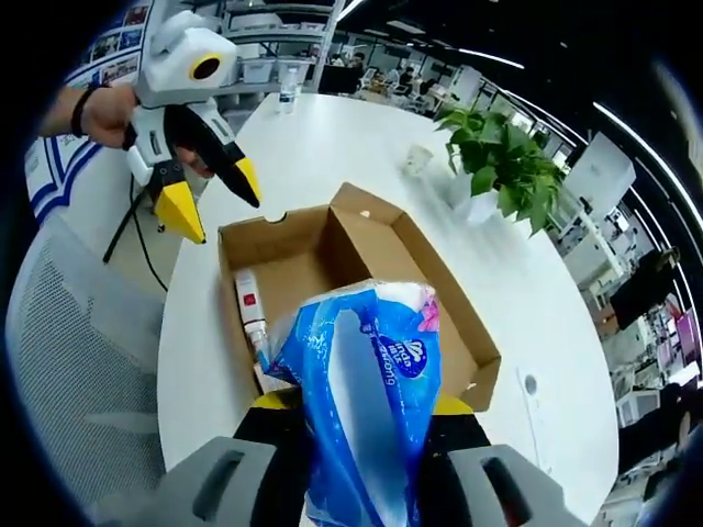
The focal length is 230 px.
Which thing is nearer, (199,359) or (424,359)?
(424,359)

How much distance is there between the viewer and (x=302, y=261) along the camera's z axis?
0.347m

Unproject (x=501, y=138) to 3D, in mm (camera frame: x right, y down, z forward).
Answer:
(270, -278, 328)

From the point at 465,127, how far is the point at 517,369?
522mm

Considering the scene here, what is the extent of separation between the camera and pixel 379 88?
3.766 metres

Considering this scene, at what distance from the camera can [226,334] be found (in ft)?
0.848

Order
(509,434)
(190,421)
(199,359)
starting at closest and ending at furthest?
(190,421) < (199,359) < (509,434)

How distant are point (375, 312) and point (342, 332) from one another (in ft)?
0.048

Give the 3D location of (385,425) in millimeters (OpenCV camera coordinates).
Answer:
(7, 47, 65)

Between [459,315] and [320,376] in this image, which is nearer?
[320,376]

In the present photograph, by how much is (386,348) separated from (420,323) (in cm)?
2.0

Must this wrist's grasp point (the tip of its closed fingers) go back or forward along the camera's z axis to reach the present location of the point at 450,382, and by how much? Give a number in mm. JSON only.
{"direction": "forward", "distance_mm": 100}

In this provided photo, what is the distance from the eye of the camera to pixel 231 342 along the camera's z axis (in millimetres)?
255

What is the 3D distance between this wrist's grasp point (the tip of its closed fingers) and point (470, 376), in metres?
0.206

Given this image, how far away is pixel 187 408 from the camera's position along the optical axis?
18.8cm

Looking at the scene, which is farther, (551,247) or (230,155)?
(551,247)

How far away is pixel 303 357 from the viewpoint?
7.7 centimetres

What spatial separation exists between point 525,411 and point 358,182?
0.606 meters

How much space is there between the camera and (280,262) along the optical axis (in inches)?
13.16

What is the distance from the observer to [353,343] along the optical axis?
81mm

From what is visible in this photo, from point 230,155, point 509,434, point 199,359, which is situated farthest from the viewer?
point 509,434

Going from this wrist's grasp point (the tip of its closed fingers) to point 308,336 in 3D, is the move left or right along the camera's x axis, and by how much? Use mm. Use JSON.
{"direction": "left", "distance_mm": 31}

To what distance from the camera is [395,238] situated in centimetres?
39.2

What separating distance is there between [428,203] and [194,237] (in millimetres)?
539

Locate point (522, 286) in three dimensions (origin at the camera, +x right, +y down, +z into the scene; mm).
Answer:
(404, 11, 487)

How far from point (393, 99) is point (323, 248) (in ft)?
17.276

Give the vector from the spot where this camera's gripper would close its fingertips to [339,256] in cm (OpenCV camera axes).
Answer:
(-4.1, -9.0, 18.6)
